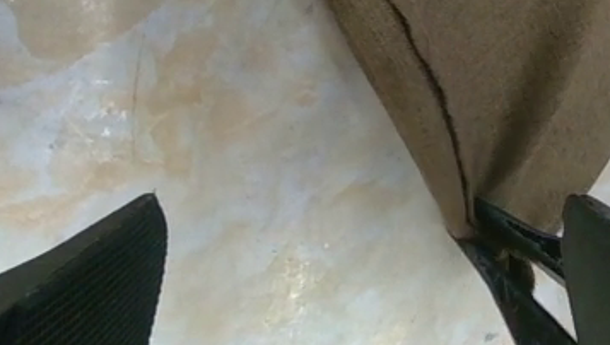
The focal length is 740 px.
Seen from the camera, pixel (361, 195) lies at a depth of 26.5 cm.
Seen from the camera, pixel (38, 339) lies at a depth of 9.5 cm.
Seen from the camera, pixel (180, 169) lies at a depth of 21.2 cm.
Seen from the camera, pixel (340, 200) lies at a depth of 26.0 cm.
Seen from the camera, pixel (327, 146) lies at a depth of 24.3 cm.
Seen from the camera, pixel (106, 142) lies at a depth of 19.4 cm.
